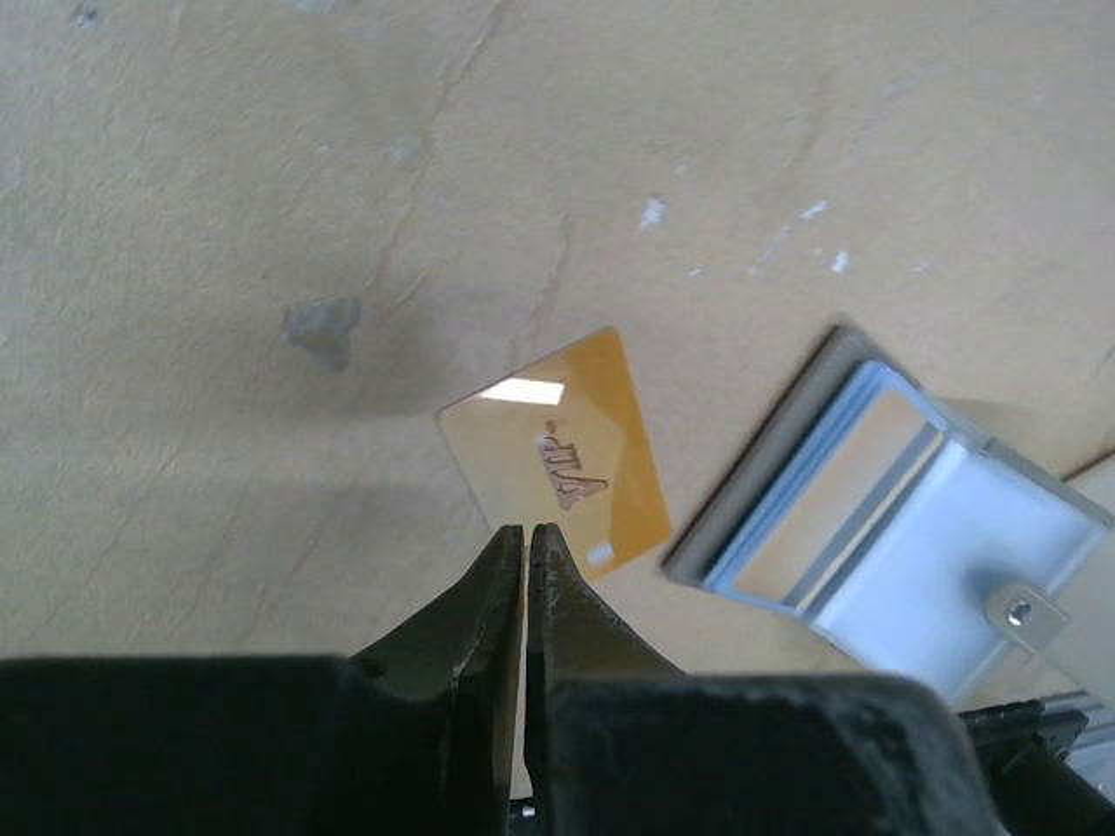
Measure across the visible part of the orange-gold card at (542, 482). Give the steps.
Real span ≈ 5.4 cm
Endpoints: (483, 512), (645, 431)
Apparent span = √((645 − 483)² + (512 − 431)²) = 181 px
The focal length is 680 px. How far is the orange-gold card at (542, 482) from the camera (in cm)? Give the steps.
Depth = focal length × real span ÷ apparent span = 680 × 5.4 ÷ 181 = 20.3 cm
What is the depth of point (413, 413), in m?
0.169
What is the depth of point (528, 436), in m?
0.187
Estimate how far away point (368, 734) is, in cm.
3.8
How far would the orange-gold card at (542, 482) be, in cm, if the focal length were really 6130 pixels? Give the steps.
Depth = focal length × real span ÷ apparent span = 6130 × 5.4 ÷ 181 = 182.9 cm
